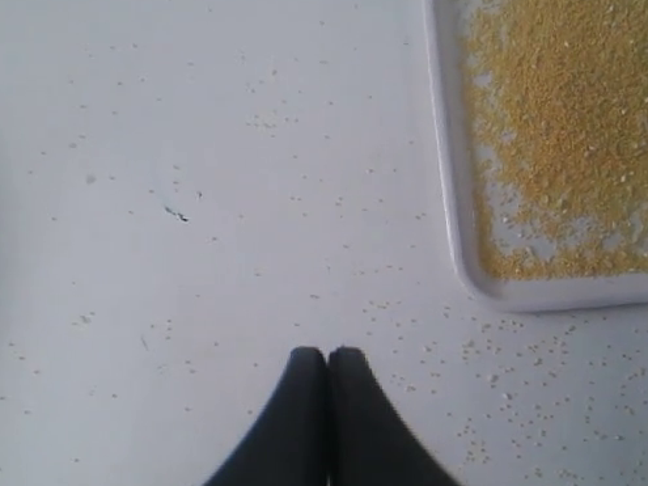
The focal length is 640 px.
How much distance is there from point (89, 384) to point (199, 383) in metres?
0.056

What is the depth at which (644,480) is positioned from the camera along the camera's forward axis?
35.2 cm

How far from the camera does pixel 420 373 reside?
35.0 centimetres

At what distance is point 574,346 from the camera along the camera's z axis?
35.7 centimetres

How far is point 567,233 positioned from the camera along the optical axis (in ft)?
1.182

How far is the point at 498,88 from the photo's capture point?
36.6 cm

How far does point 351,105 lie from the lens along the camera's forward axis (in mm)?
363

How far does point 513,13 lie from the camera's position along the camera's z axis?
0.370 meters

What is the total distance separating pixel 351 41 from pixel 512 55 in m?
0.092

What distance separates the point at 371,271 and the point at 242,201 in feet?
0.264

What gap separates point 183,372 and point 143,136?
0.130m

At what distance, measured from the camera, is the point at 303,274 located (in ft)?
1.152

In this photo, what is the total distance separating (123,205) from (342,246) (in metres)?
0.121

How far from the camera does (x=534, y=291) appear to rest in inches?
13.93

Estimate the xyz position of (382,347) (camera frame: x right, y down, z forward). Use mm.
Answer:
(32, 56, 350)

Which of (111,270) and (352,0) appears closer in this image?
(111,270)

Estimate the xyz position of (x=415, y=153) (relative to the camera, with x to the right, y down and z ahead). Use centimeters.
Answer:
(5.2, -5.0, 36.2)

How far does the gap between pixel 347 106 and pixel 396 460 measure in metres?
0.300

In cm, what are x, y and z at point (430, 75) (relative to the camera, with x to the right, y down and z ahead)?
(5.9, -9.4, 35.9)
